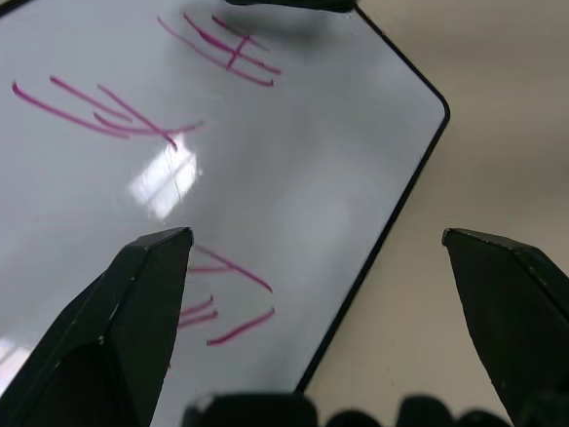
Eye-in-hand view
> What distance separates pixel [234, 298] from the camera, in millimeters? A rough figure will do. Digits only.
166
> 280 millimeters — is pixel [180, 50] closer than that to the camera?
yes
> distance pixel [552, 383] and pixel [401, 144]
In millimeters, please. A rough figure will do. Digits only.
182
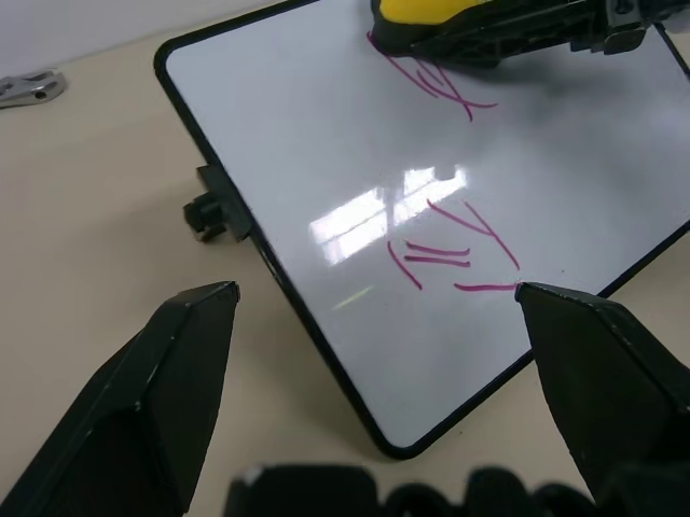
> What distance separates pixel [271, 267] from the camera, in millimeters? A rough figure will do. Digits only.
172
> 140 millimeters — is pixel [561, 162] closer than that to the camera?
no
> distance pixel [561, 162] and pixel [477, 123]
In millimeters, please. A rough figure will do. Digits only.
51
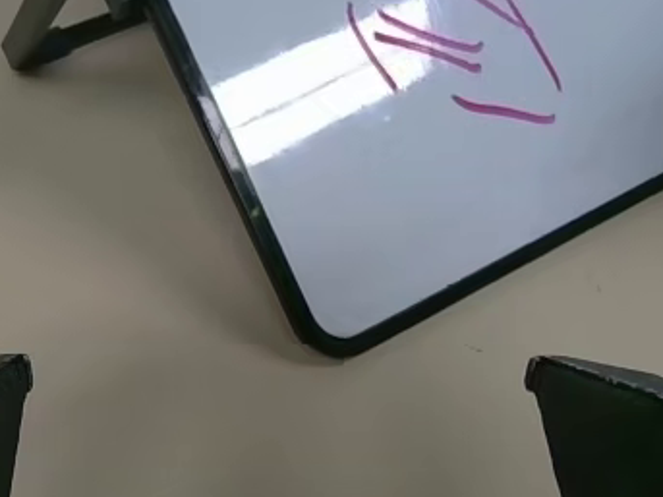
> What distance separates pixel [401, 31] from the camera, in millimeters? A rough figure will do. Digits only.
207
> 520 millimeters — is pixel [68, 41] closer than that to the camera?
yes
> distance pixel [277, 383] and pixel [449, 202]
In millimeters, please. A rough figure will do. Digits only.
66
